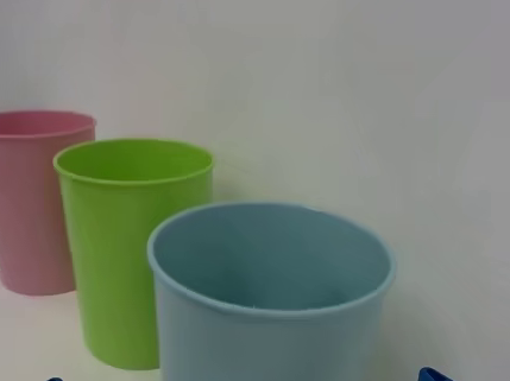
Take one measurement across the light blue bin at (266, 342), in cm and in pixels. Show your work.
Actual size ≈ 13.3 cm
Opposite edges: (163, 375), (361, 375)
Apparent size = 361 − 163 = 198 px
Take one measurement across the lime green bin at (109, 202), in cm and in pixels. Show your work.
Actual size ≈ 26.7 cm
Opposite edges: (133, 139), (133, 368)
Apparent size = 368 − 139 = 229 px
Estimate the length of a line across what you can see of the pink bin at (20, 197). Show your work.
Actual size ≈ 25.8 cm
Opposite edges: (27, 110), (27, 293)
Apparent size = 293 − 110 = 183 px
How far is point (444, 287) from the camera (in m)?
0.383
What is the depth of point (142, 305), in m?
0.479
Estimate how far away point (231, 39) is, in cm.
49.8
